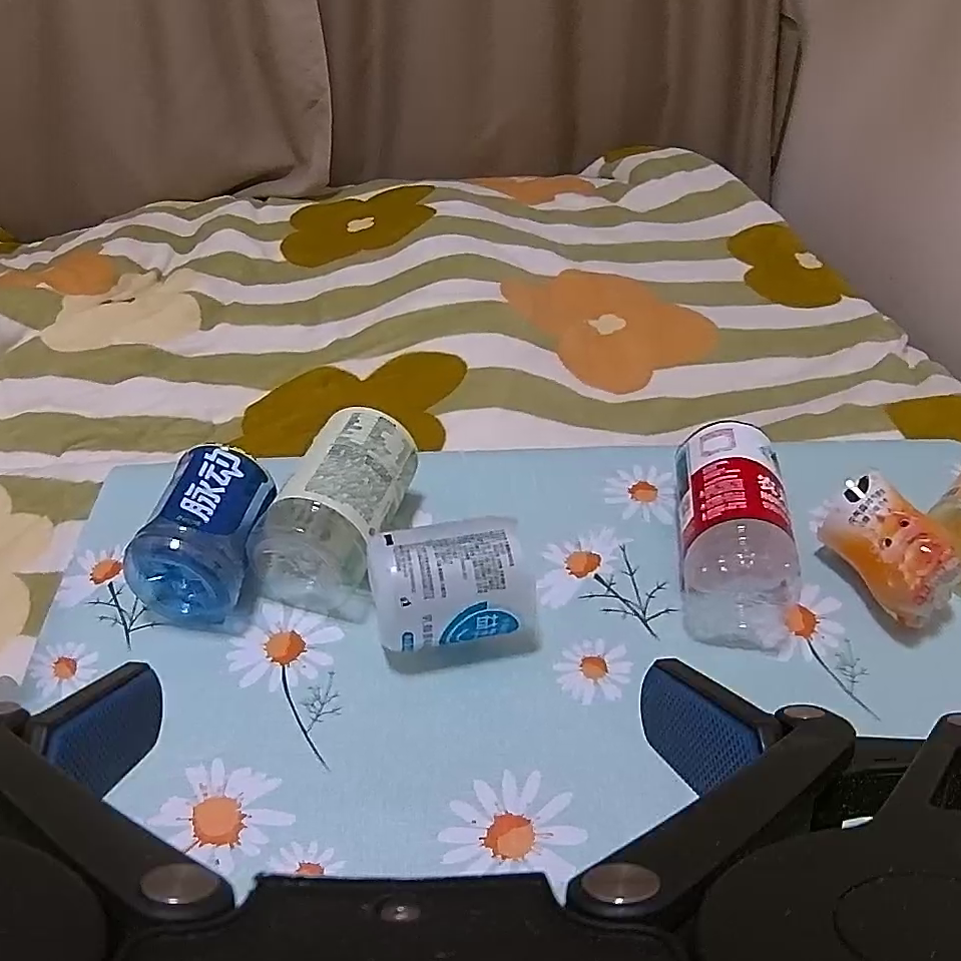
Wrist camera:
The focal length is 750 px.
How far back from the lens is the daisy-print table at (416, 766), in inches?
13.1in
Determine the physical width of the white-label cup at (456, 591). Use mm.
76mm
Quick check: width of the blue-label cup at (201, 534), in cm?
5.5cm
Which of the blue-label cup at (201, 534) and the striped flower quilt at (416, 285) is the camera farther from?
The striped flower quilt
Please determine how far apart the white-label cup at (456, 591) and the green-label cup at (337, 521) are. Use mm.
74mm
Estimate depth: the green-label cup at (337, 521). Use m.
0.380m
